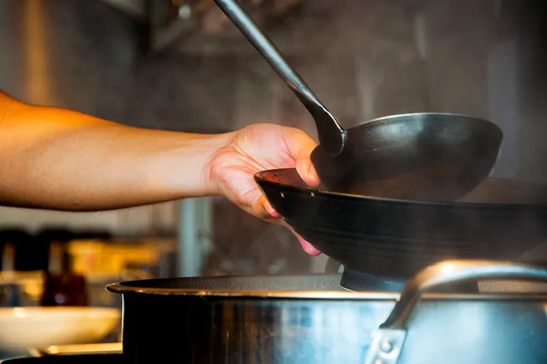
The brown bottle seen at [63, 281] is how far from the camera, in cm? The brown bottle seen at [63, 281] sits about 262.3 centimetres away.
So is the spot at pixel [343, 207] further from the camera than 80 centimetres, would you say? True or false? true
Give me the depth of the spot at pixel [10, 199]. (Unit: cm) Around 176.4 centimetres.
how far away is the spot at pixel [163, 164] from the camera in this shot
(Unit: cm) Around 164.3 centimetres.
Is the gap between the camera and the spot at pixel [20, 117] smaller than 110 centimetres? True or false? false
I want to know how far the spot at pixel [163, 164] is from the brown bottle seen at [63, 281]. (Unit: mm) They're about 1080 millimetres apart.
